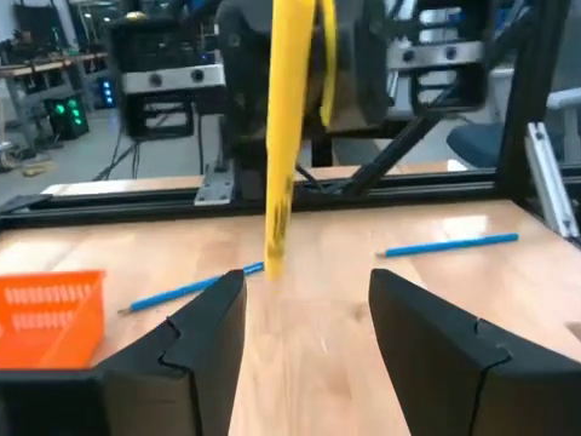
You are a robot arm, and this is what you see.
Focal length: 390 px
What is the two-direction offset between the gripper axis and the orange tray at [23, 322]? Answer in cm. Go 23.8 centimetres to the left and 15.0 centimetres down.
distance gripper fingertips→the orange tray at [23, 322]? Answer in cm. I estimate 34.5 centimetres.
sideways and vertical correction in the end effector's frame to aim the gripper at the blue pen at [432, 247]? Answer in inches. To line the gripper up with the blue pen at [432, 247] in its own frame, it should move 6.5 inches to the right and 4.8 inches down.
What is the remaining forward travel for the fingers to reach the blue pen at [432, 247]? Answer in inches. About 12.0 inches.
